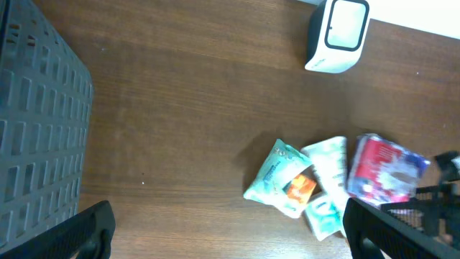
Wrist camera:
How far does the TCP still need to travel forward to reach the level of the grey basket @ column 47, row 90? 14.8 cm
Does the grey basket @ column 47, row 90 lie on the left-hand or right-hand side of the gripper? left
